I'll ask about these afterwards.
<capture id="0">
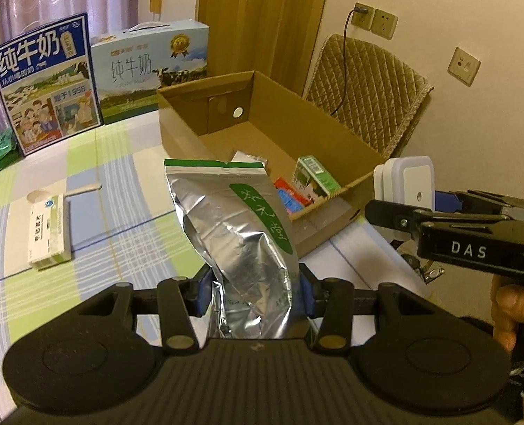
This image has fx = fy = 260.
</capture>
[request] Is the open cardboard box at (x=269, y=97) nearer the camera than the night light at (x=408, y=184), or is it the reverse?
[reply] The night light.
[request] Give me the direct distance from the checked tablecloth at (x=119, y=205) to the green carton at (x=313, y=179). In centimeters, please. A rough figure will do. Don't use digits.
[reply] Thirty-one centimetres.
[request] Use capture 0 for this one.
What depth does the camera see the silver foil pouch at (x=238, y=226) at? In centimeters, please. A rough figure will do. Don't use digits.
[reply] Thirteen centimetres.
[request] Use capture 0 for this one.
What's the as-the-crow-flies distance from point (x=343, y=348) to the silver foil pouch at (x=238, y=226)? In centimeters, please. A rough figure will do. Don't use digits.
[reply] Eight centimetres.
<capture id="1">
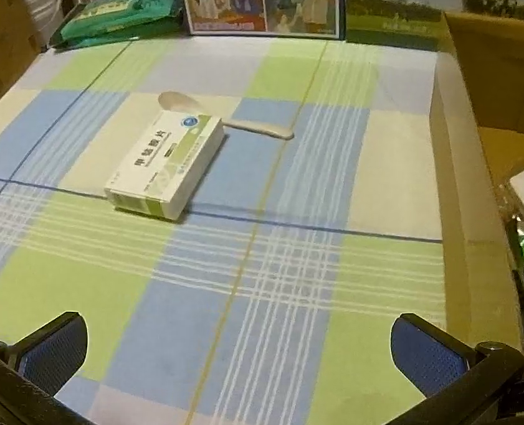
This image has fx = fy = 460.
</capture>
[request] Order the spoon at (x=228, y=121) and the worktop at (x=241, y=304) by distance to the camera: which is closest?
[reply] The worktop.
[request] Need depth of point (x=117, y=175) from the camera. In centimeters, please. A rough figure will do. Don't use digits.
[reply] Forty-one centimetres.
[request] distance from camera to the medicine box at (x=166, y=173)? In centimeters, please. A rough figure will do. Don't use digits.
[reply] Forty-one centimetres.
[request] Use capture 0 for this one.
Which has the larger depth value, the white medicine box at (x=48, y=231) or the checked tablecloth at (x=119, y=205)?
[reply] The checked tablecloth.
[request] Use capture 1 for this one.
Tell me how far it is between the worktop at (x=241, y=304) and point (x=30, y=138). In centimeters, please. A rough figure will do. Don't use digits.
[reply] Thirty-five centimetres.
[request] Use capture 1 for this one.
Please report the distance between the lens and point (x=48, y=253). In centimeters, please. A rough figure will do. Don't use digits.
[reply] Thirty-nine centimetres.
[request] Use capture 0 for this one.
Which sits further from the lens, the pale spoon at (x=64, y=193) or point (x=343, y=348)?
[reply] The pale spoon at (x=64, y=193).
